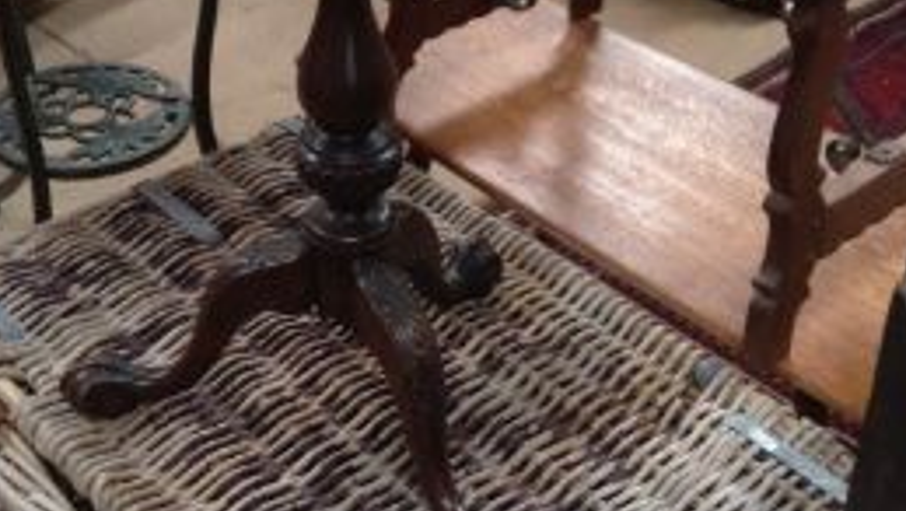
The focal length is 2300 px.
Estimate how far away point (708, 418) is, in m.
1.679
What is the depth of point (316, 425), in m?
1.680
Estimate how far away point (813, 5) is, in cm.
168.9
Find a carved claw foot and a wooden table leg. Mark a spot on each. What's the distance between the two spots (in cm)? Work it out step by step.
Carved claw foot: at (211, 330), depth ≈ 168.2 cm
Wooden table leg: at (795, 173), depth ≈ 177.2 cm
Difference in the image plane ≈ 45.8 cm
Depth difference = 177.2 − 168.2 = 9.0 cm
Straight-line distance = √(difference in the image plane² + depth difference²) = √(45.8² + 9.0²) = 46.7 cm
